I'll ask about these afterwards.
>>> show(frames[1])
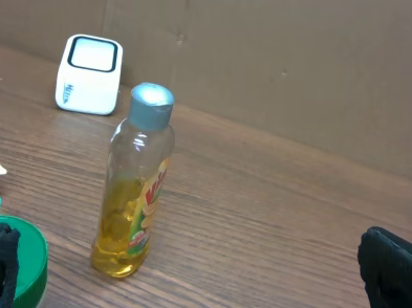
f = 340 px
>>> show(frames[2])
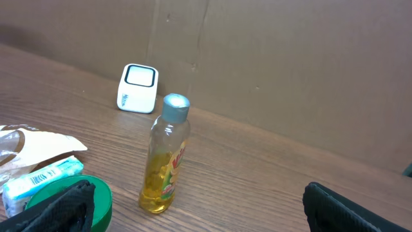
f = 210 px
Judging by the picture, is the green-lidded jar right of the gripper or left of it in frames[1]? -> left
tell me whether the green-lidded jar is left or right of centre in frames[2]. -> left
